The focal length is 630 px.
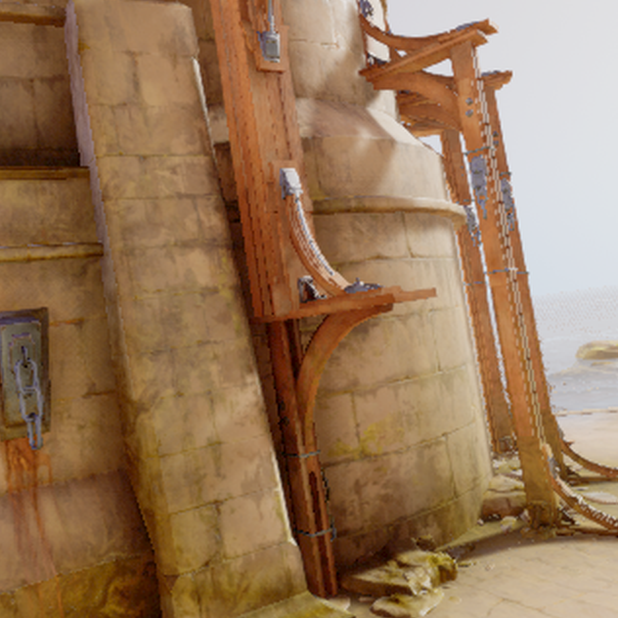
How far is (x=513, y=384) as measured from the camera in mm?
6619

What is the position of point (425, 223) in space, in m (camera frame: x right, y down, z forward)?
(1.17, -0.90, 6.91)

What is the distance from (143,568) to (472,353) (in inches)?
179

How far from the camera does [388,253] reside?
635 centimetres

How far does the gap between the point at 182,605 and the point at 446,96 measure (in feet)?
18.0

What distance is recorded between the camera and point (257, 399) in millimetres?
5090

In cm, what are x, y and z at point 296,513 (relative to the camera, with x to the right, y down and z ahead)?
(-14, 174, 545)

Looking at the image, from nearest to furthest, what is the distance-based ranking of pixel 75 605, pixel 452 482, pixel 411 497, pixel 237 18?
pixel 75 605 < pixel 237 18 < pixel 411 497 < pixel 452 482

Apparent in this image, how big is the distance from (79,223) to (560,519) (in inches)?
206

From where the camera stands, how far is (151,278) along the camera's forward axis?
15.7 ft

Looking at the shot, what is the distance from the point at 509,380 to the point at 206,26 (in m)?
4.60

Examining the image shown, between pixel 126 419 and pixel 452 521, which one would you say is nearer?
pixel 126 419

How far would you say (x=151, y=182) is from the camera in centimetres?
496

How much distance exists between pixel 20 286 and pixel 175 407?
1.53 m

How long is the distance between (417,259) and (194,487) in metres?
3.35

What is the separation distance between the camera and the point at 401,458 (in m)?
6.14

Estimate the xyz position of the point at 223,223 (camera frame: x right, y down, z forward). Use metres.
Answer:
(-0.74, -0.73, 5.27)

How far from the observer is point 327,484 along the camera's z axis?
5.51m

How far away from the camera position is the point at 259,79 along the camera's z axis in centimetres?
516

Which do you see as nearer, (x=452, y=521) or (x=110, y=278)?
(x=110, y=278)

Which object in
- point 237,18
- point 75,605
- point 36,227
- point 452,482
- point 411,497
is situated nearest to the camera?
point 75,605

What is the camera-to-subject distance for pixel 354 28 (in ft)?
23.5

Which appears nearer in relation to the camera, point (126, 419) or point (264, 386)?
point (126, 419)
